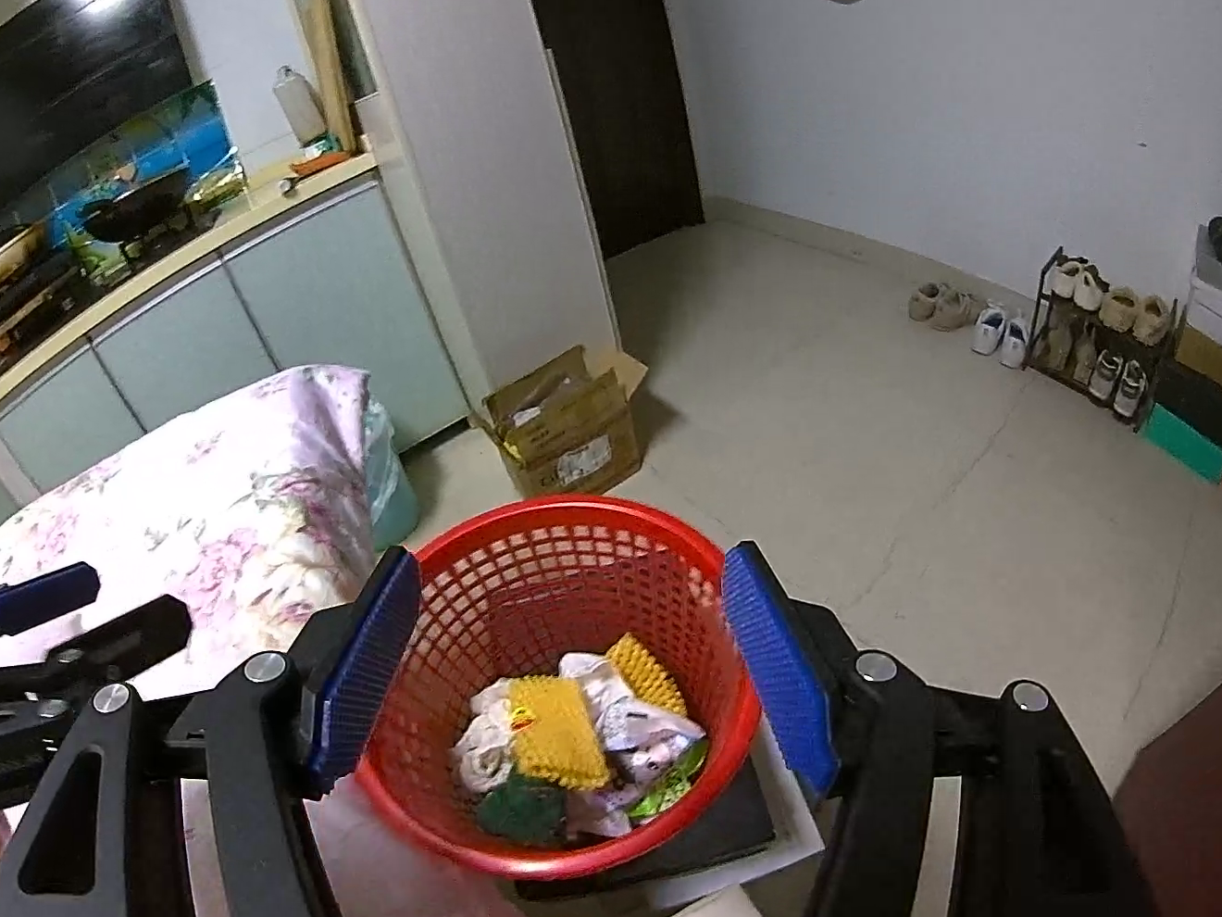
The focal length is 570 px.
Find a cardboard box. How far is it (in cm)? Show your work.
Location: (558, 427)
Edge pixels: (505, 465), (631, 396)
Apparent size = √((631 − 505)² + (465 − 396)²) = 144 px
True size ≈ 28.9 cm
Depth = focal length × true size ÷ apparent size = 570 × 28.9 ÷ 144 = 114.4 cm
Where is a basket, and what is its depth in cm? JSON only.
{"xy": [532, 582], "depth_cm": 34.1}
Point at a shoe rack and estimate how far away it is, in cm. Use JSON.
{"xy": [1052, 309], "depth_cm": 105.7}
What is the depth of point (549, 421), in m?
1.097
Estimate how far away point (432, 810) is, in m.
0.218
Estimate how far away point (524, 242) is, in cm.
106.4
